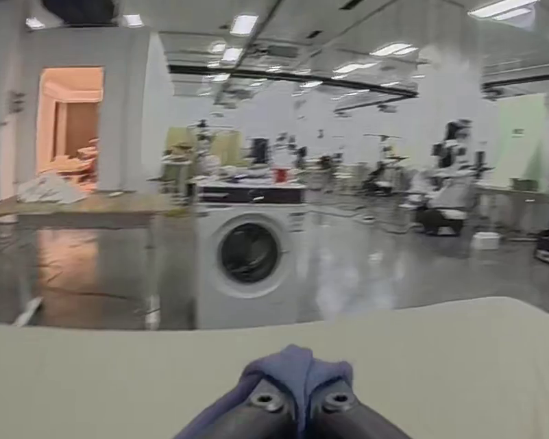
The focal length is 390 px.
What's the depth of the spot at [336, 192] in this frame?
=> 841cm
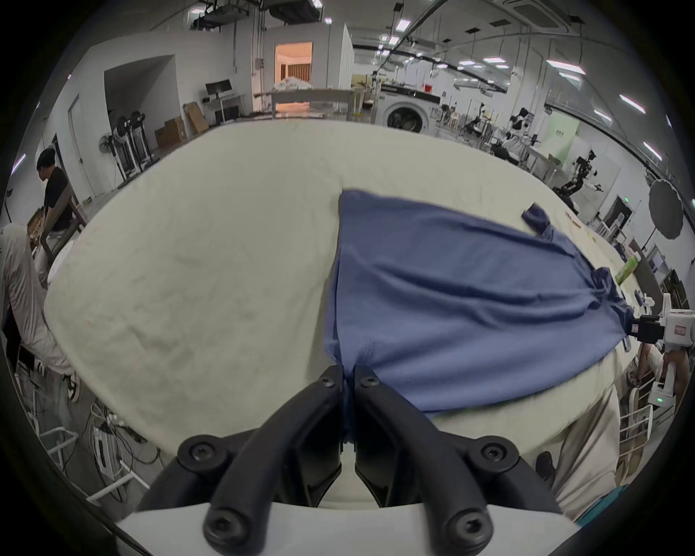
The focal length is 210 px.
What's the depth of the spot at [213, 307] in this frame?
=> 18cm
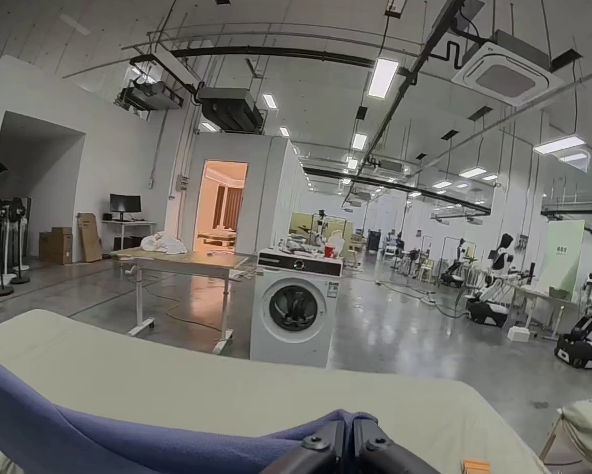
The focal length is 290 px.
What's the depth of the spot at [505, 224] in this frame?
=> 568cm
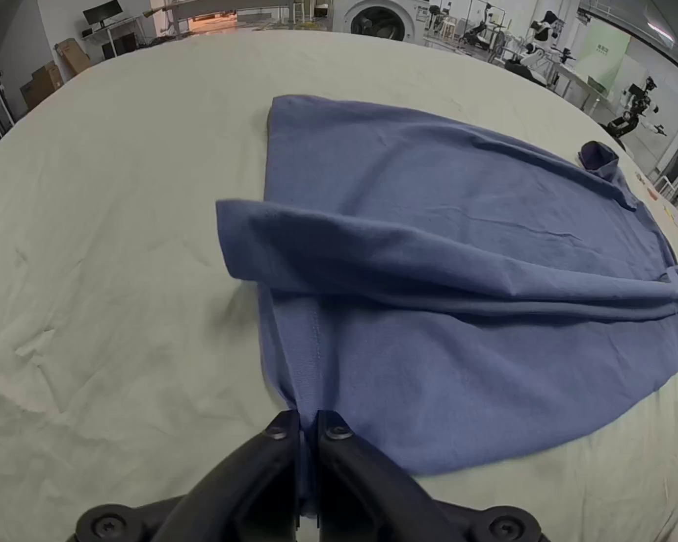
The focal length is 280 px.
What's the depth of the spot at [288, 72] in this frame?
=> 33cm
